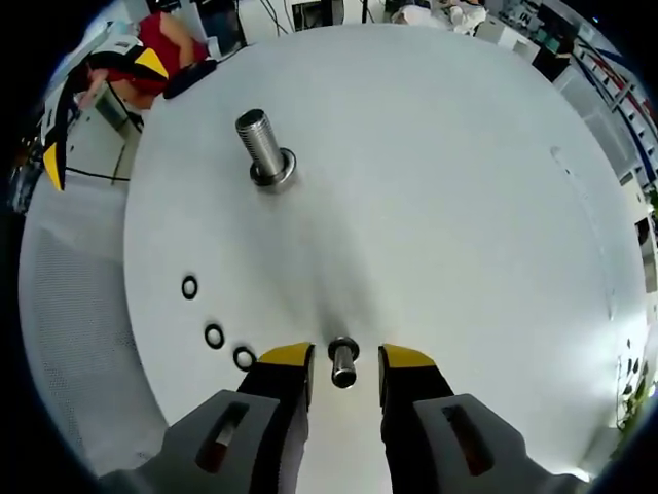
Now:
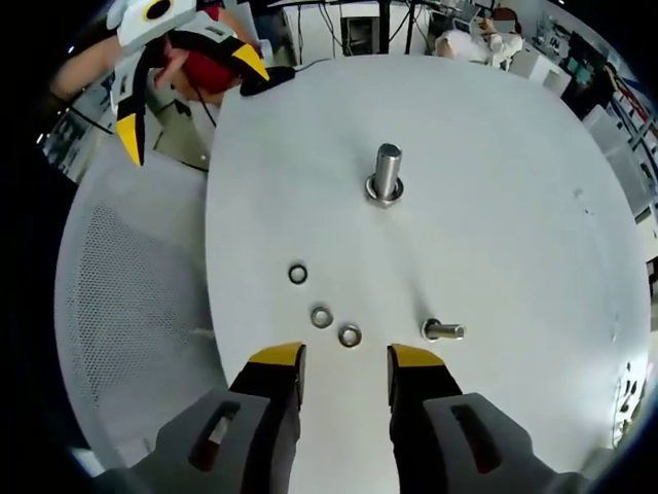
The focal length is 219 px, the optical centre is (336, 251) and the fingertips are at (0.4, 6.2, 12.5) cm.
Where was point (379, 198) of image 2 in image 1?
[270, 181]
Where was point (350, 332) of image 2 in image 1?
[244, 352]
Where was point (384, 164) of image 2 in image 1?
[249, 137]
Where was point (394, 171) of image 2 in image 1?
[268, 141]
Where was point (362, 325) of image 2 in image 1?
[257, 343]
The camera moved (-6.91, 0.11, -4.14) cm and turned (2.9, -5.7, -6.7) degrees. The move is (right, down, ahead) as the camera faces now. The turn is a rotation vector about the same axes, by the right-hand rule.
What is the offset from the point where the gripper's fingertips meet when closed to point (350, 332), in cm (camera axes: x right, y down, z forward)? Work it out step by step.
Same point in image 1: (244, 352)
Lens distortion: too large to triangulate
Depth: about 17.5 cm
Right of the camera: about 1.1 cm
Down from the camera: about 6.8 cm
From the fingertips = (right, down, depth) - fingertips = (1.1, 6.8, 17.5) - (0.4, 6.2, 12.5) = (0.7, 0.6, 5.0) cm
Would the fingertips close on that exact spot? no
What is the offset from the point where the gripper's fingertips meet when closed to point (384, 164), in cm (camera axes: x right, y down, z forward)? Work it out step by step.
Same point in image 1: (249, 137)
Lens distortion: too large to triangulate
Depth: about 15.8 cm
Right of the camera: about 3.7 cm
Down from the camera: about -6.8 cm
From the fingertips = (right, down, depth) - fingertips = (3.7, -6.8, 15.8) - (0.4, 6.2, 12.5) = (3.3, -13.0, 3.3) cm
Would the fingertips close on that exact spot? no
